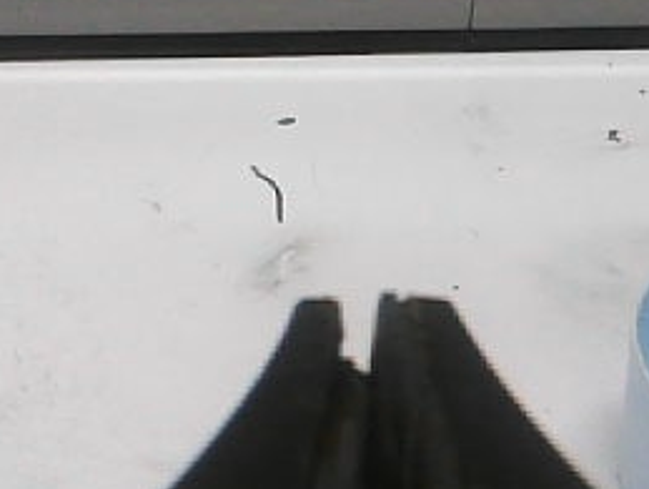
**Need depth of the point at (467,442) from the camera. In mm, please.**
Its depth is about 90 mm.

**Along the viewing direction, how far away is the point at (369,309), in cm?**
The camera is 47.7 cm from the point at (369,309).

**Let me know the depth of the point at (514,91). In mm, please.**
Looks like 562 mm.

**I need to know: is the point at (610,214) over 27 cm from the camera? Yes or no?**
Yes

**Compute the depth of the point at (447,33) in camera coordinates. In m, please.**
Somewhere near 0.587 m.

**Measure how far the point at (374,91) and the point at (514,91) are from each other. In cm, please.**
The distance is about 6.5 cm.

